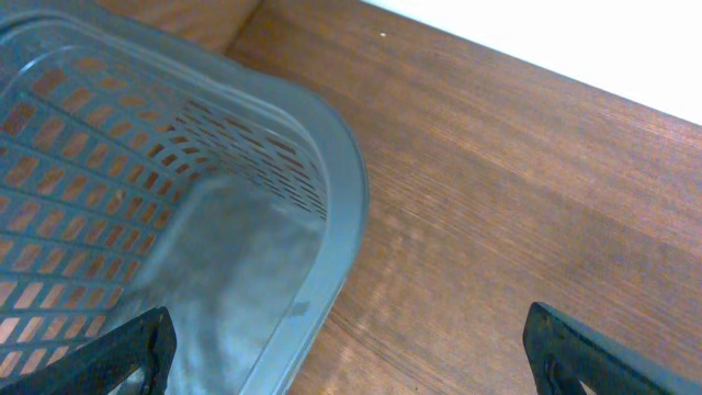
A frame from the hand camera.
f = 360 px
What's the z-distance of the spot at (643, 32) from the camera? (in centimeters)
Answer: The depth is 35.7 cm.
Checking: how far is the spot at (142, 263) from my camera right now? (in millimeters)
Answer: Depth: 433 mm.
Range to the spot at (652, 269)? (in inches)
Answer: I'd say 15.1 in.
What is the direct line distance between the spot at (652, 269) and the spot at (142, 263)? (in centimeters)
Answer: About 58.6 cm.
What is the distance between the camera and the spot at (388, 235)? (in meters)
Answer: I'd estimate 0.439 m.
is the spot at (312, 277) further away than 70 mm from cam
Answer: yes
